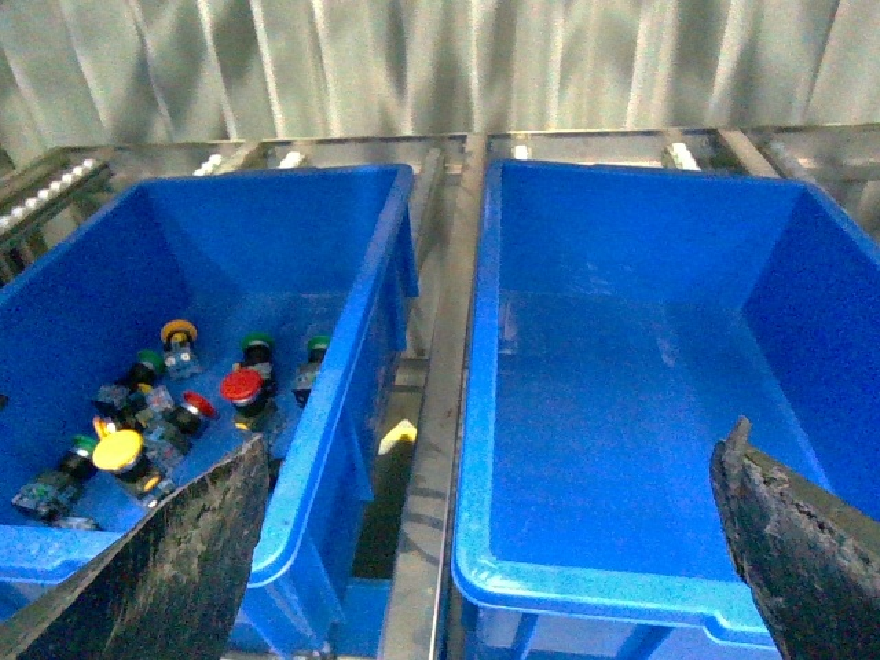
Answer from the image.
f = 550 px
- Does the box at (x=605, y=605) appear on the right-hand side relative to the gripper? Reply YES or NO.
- YES
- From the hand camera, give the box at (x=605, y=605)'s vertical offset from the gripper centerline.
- Down 157 mm
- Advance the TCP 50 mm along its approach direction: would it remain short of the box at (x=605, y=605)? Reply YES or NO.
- YES
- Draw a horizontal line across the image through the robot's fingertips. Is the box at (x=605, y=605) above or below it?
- Below
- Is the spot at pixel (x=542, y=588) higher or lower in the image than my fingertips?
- Lower
